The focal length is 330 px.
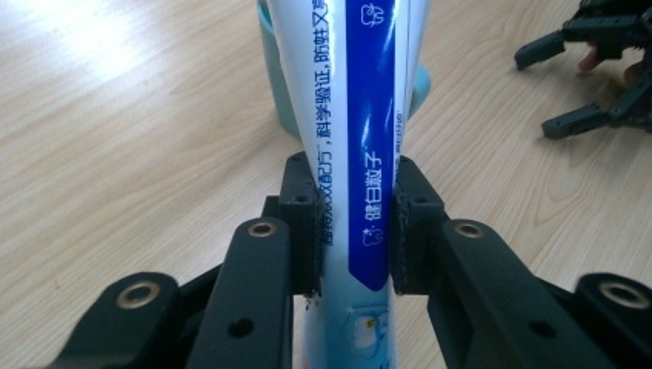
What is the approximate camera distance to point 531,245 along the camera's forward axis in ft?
0.808

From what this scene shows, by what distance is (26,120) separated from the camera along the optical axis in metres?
0.257

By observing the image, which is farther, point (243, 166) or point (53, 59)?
point (53, 59)

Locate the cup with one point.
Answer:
(419, 85)

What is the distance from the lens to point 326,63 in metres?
0.078

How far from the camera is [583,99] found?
12.60 inches

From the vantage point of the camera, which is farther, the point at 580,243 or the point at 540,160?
the point at 540,160

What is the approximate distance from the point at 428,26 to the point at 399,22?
31.3cm

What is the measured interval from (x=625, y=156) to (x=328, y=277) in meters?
0.336

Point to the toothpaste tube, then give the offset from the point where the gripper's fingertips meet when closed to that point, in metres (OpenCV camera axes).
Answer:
(362,154), offset (-0.001, -0.009, -0.029)

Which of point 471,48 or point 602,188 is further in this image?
point 471,48

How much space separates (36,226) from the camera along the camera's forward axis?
0.221m

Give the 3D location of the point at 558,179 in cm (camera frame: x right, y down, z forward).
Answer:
(19.3, -0.5, 27.5)

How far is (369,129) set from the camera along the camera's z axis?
8.1 centimetres

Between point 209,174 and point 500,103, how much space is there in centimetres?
26.4

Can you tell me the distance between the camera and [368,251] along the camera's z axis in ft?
0.288

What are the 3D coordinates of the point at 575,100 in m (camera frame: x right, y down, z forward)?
(0.240, -0.081, 0.319)

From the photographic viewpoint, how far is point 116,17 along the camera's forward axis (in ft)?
1.037

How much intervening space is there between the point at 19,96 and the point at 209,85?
148 millimetres
